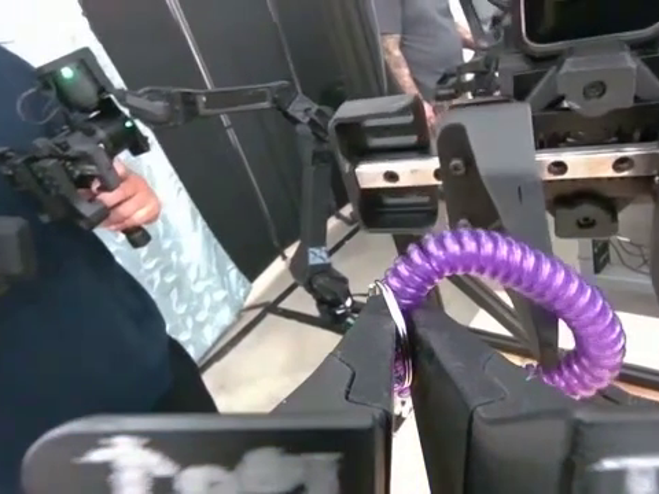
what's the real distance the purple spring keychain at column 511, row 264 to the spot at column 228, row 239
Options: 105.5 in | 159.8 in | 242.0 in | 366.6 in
105.5 in
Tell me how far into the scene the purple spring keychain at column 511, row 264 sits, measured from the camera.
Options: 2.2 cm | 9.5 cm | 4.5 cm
9.5 cm
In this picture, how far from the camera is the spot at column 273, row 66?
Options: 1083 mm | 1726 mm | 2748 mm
2748 mm
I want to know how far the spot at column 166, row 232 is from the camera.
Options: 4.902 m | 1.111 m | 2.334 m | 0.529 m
2.334 m
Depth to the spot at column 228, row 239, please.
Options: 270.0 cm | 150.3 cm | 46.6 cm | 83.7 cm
270.0 cm
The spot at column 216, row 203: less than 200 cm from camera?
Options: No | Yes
No
